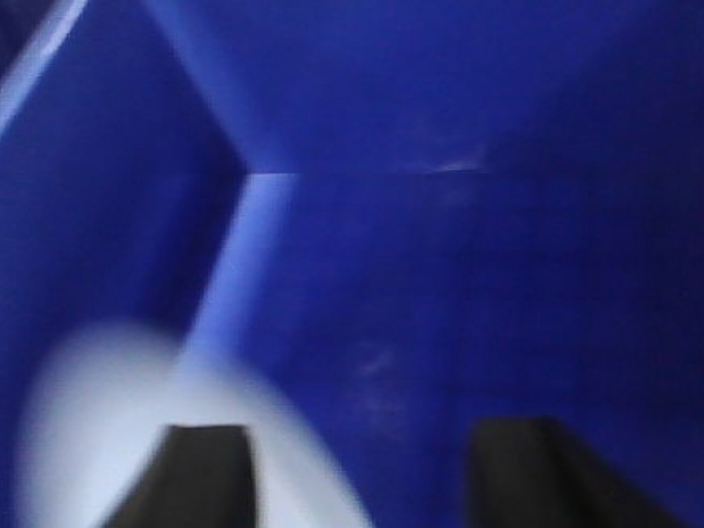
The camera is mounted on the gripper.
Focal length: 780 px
[request] The spot at (x=539, y=399) is how far from the camera? Round it.
[reply] 40cm
[request] Judging from the image, how far is the spot at (x=539, y=399) from the spot at (x=398, y=242)? Round it.
[reply] 13cm
[request] Tell me how far it is between the spot at (x=83, y=471) and the spot at (x=67, y=247). Round it.
[reply] 12cm
[request] please estimate depth for the spot at (x=67, y=247)
Round it.
[reply] 40cm
[request] What is the depth value of the spot at (x=119, y=145)? Round it.
[reply] 45cm
[request] Give me the depth of the spot at (x=83, y=471). Round it.
[reply] 41cm
[request] Can you tell me which is farther away, the spot at (x=655, y=287) or the spot at (x=177, y=137)?
[reply] the spot at (x=177, y=137)
[request] What is the depth value of the spot at (x=398, y=242)? Round it.
[reply] 48cm
